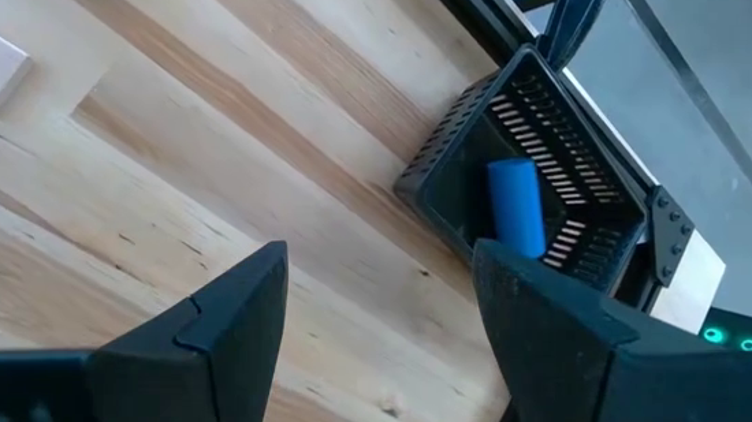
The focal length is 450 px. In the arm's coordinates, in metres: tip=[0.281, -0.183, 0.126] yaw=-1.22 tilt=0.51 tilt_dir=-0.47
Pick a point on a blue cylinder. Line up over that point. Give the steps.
Blue cylinder: pixel (516, 195)
Spot straight below the gripper: (263, 212)
Error right in the image ~ 0.157 m
Error up in the image ~ 0.007 m
Image right, in the arm's axes = (cos(yaw), sin(yaw)) = (cos(-1.22), sin(-1.22)) = (0.344, -0.939)
Image up, in the arm's axes = (-sin(yaw), cos(yaw)) = (0.939, 0.344)
Move = error right * image right + error up * image up = 0.157 * (0.344, -0.939) + 0.007 * (0.939, 0.344) = (0.061, -0.145) m
New position = tip + move = (0.281, -0.183) + (0.061, -0.145) = (0.342, -0.328) m
Distance to move = sqrt(0.061**2 + (-0.145)**2) = 0.157 m
Lined up before moving (within 0.02 m)? 0.157 >= 0.02, so no
